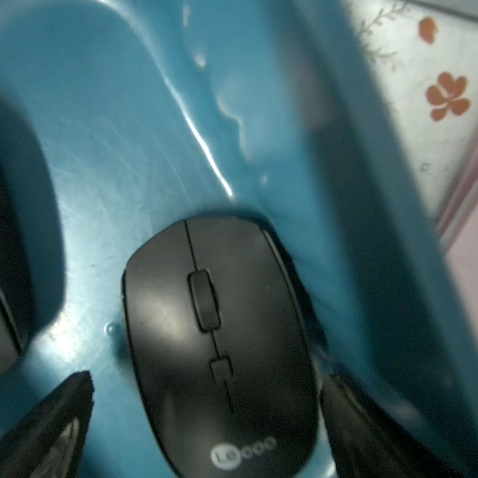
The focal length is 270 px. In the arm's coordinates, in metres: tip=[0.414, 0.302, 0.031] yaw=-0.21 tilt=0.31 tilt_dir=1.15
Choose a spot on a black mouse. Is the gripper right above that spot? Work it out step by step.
Black mouse: pixel (217, 342)
Spot straight below the gripper: (211, 387)
Error right in the image ≈ 0.001 m
Error up in the image ≈ 0.018 m
Image right, in the arm's axes = (cos(yaw), sin(yaw)) = (cos(-0.21), sin(-0.21)) = (0.978, -0.208)
Image up, in the arm's axes = (-sin(yaw), cos(yaw)) = (0.208, 0.978)
Move = error right * image right + error up * image up = 0.001 * (0.978, -0.208) + 0.018 * (0.208, 0.978) = (0.005, 0.017) m
Goal = tip + move = (0.414, 0.302) + (0.005, 0.017) = (0.419, 0.319) m
Distance to move = sqrt(0.005^2 + 0.017^2) = 0.018 m
Lined up (within 0.02 m)? 0.018 < 0.02, so yes
